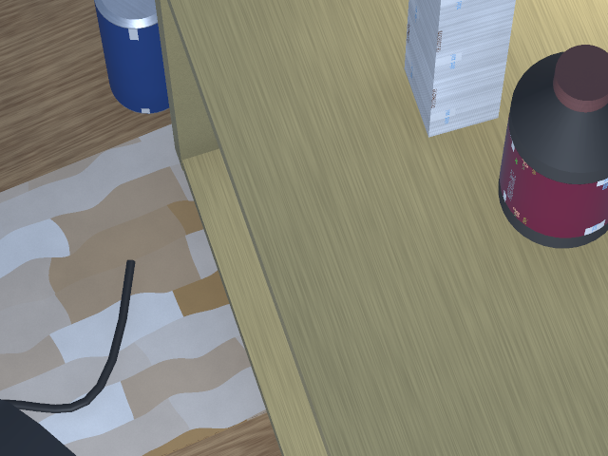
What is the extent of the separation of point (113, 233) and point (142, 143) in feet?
0.217

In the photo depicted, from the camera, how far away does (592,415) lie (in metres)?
1.294

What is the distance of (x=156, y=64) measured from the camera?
1.615m

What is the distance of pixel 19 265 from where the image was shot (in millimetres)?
1643

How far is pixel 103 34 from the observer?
1.601 m

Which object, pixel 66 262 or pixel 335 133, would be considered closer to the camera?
pixel 335 133

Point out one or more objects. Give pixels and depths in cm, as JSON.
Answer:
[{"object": "bottle", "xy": [559, 150], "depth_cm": 123.2}]

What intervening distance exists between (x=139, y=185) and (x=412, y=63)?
372 mm

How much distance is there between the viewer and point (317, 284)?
4.340 ft

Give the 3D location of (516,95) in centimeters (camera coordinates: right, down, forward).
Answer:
(10.5, -6.6, 125.0)

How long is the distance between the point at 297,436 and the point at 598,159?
411mm

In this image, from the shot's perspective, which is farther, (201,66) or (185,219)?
(185,219)

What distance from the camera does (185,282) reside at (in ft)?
5.373

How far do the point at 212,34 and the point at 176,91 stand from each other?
0.597ft

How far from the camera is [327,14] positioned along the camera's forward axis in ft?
4.537

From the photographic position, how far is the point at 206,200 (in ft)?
5.385

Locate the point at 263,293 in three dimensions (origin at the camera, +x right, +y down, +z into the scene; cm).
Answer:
(-2.6, 4.2, 161.7)
